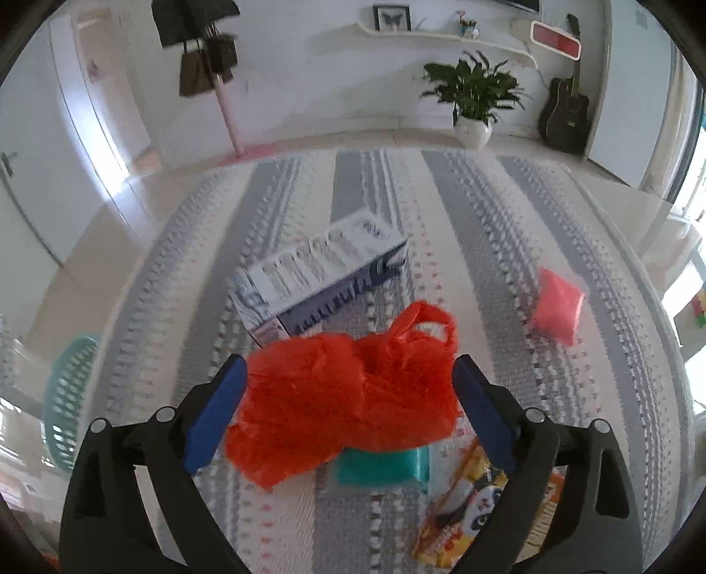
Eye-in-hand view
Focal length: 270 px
| nearest to cam (pixel (473, 274)|pixel (346, 430)) | Pixel (346, 430). |
| depth order pixel (301, 182) vs pixel (215, 293) - farther | Pixel (301, 182). |
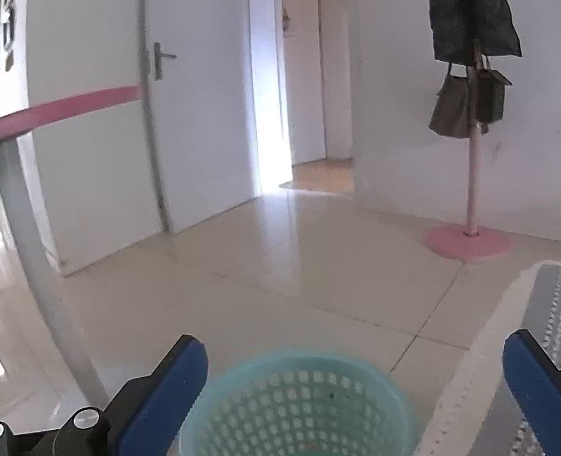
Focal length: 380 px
| nearest to cam (pixel (236, 160)|pixel (54, 55)) | Pixel (54, 55). |
| depth order pixel (139, 303) vs pixel (85, 222) - farther | Pixel (85, 222). |
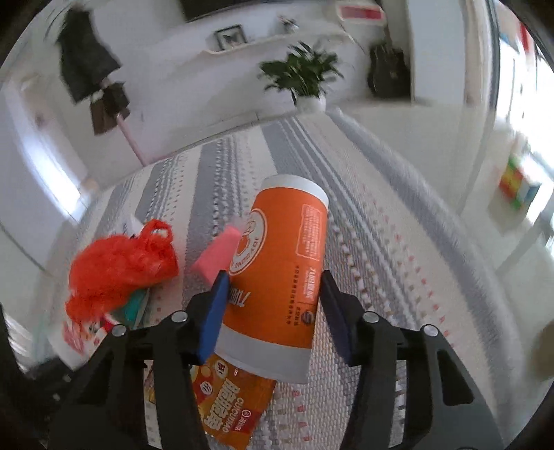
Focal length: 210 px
| nearest to cam (pixel (418, 245)|pixel (177, 88)) | Pixel (418, 245). |
| depth order pixel (454, 166) vs pixel (239, 148) - farther | Pixel (239, 148). |
